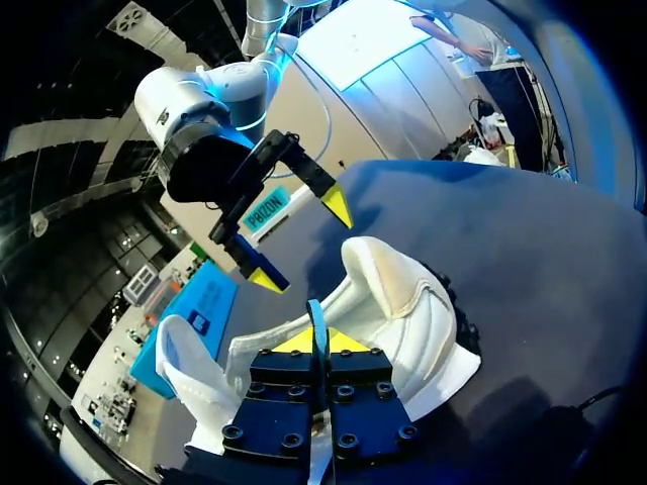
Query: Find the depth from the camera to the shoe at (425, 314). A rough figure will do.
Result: ~9 centimeters
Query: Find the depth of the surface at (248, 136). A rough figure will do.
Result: ~32 centimeters
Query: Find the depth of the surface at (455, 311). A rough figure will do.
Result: ~15 centimeters
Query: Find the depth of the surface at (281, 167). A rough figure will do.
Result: ~202 centimeters
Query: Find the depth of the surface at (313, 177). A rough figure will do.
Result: ~17 centimeters
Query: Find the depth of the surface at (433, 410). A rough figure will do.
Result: ~10 centimeters
